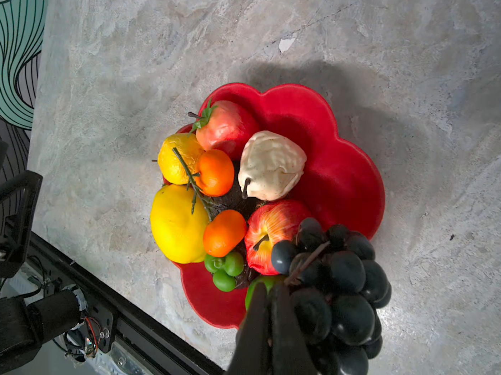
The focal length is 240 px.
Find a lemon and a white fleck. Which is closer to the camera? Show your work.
Lemon: pixel (179, 227), depth ≈ 25.1 cm
White fleck: pixel (286, 42), depth ≈ 28.7 cm
Comparison: 25.1 < 28.7
Closer: lemon
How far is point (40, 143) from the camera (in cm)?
51.6
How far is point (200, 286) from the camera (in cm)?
28.1
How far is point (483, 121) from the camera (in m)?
0.211
